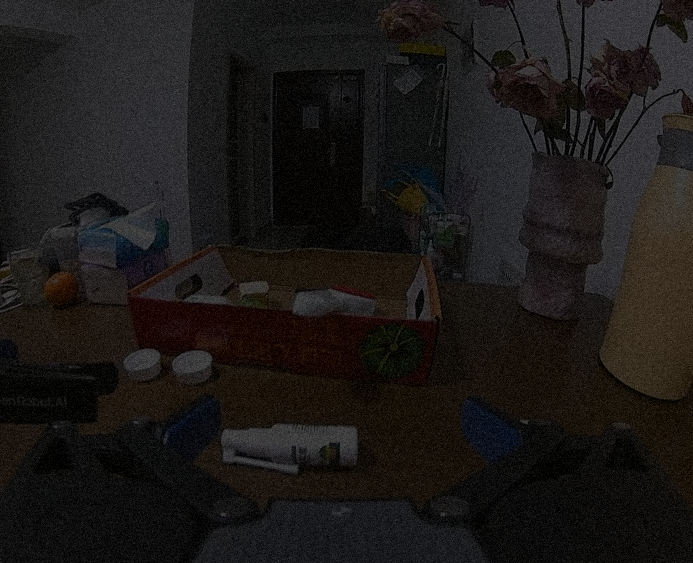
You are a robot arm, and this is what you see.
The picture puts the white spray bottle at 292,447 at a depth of 8.9 in.
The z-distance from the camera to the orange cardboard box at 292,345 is 13.3 in.
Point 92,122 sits 94.7 in from the camera.
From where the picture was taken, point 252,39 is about 136.9 in away.
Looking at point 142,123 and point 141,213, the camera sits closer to point 141,213.
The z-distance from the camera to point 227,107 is 124.4 in.
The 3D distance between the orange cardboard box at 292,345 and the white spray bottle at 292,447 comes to 4.8 in.
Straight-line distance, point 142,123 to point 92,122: 22.4 in.
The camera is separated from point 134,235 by 19.7 in.
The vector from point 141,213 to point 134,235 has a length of 1.5 in.
